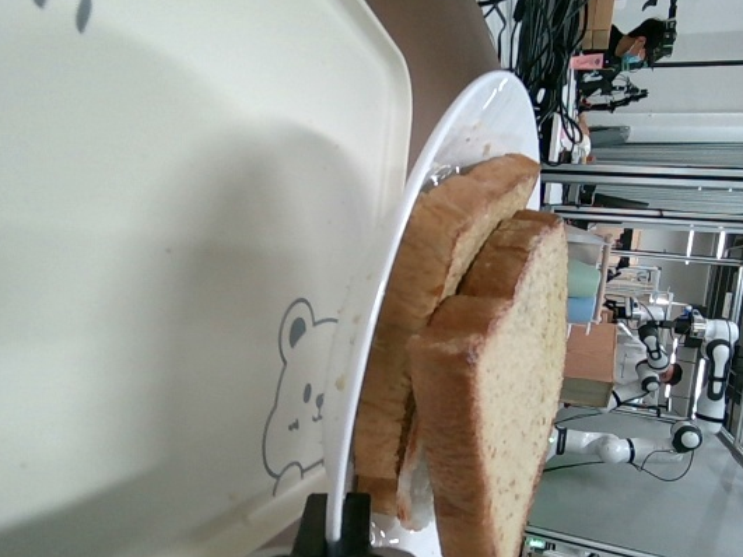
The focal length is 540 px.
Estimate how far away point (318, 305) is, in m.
0.298
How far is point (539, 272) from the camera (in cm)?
18.0
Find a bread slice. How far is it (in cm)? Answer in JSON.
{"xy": [455, 216], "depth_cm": 16.0}
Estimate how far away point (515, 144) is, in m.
0.212
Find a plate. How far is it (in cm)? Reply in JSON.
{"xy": [163, 163], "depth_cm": 18.4}
